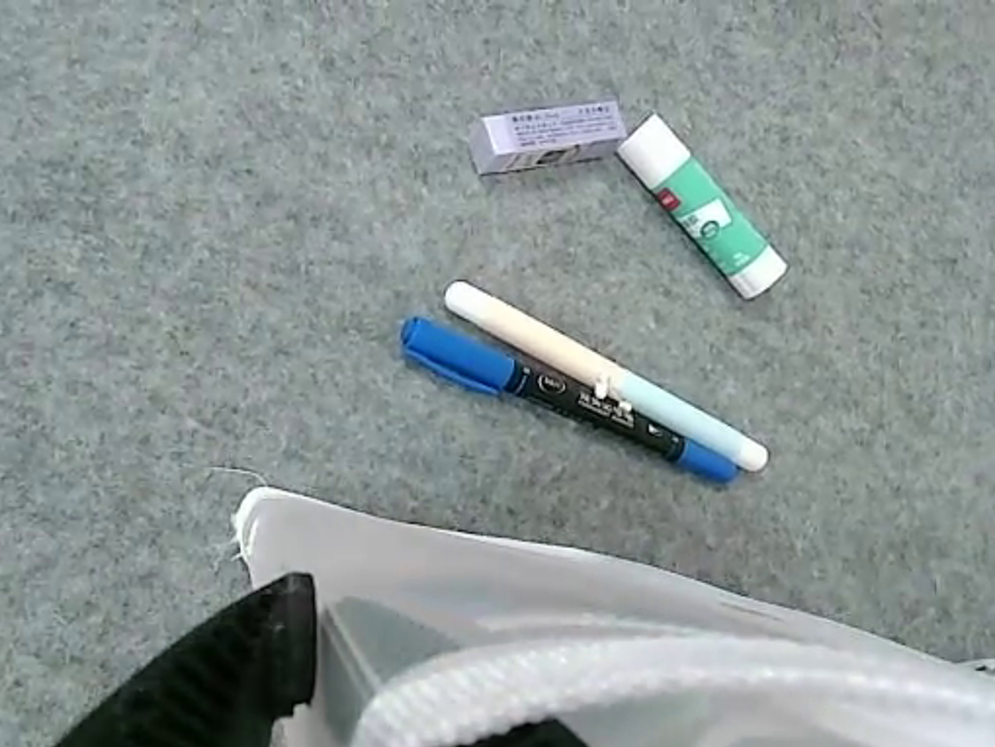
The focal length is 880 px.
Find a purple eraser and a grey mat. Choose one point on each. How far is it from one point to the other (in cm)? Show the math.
Purple eraser: pixel (548, 137), depth ≈ 30.3 cm
Grey mat: pixel (8, 235), depth ≈ 25.4 cm
Difference in the image plane ≈ 17.0 cm
Depth difference = 30.3 − 25.4 = 4.9 cm
Straight-line distance = √(difference in the image plane² + depth difference²) = √(17.0² + 4.9²) = 17.7 cm
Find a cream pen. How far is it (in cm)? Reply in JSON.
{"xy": [606, 378], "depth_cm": 29.8}
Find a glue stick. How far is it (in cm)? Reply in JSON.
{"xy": [700, 206], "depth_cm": 31.4}
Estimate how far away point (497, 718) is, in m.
0.101
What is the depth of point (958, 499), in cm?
34.9
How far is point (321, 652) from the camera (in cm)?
13.3
